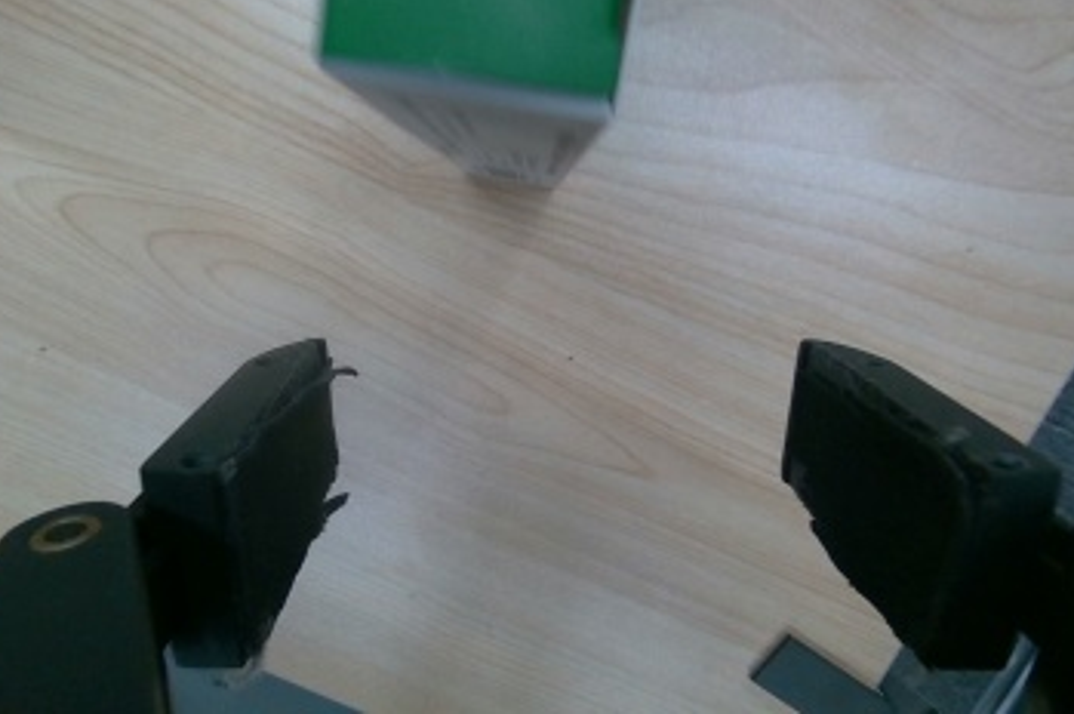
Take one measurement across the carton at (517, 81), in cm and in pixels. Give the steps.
Real span ≈ 2.7 cm
Edge pixels: (340, 81), (620, 81)
Span in pixels = 620 − 340 = 280 px
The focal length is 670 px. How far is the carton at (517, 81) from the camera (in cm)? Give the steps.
Depth = focal length × real span / span in pixels = 670 × 2.7 / 280 = 6.5 cm
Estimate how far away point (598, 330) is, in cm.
20.5
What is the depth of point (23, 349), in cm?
21.8
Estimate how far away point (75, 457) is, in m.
0.224
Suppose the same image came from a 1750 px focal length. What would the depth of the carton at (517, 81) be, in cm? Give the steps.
Depth = focal length × real span / span in pixels = 1750 × 2.7 / 280 = 16.9 cm
